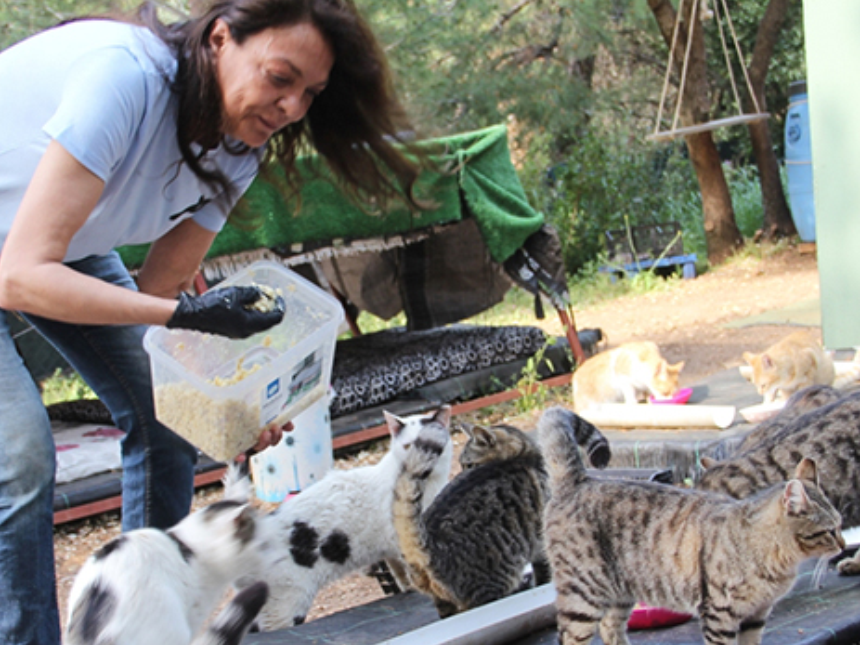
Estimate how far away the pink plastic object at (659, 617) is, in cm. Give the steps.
Edges: (628, 620), (691, 615)
Real size ~ 17.8 cm
Apparent size = sqrt((691 - 628)**2 + (620 - 615)**2) = 63 px
Focal length ~ 1160 px
Distance = focal length * real size / apparent size = 1160 * 17.8 / 63 = 327.7 cm
